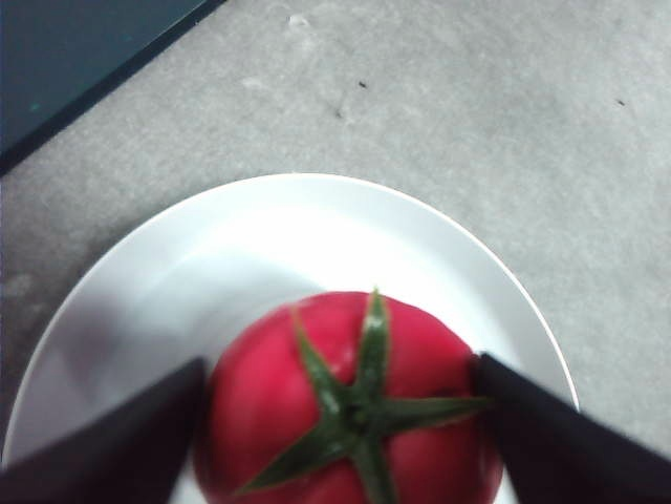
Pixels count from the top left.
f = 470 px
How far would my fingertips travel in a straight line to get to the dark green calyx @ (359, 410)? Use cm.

2 cm

